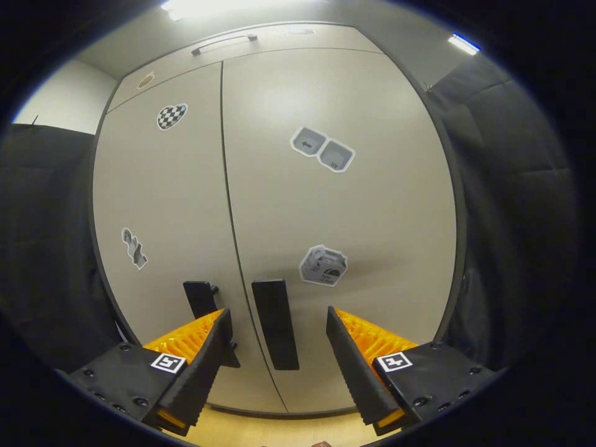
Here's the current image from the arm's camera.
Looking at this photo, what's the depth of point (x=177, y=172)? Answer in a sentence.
The camera sees point (x=177, y=172) at a depth of 19.7 centimetres.
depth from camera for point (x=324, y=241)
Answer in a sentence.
In camera coordinates, point (x=324, y=241) has a depth of 19.2 centimetres.
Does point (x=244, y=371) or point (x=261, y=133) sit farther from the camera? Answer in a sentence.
Between point (x=244, y=371) and point (x=261, y=133), the greater distance from the camera belongs to point (x=244, y=371).
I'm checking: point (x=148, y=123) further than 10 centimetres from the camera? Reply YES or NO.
YES
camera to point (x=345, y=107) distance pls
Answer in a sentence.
Looking through the camera, point (x=345, y=107) is about 17.8 centimetres away.
